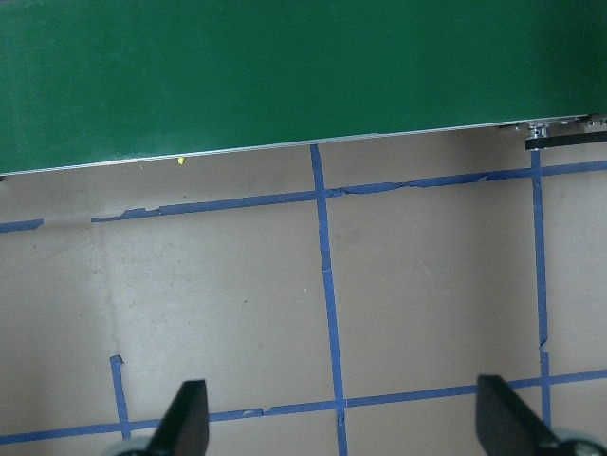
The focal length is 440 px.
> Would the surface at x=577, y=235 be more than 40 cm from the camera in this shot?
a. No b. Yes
b
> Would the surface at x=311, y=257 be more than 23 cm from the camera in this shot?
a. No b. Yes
b
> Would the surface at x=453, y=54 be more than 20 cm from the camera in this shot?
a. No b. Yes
b
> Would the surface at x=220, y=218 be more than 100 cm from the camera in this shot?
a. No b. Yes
a
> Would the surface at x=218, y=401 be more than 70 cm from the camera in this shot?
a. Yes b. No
b
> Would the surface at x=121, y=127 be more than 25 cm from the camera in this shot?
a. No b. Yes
b
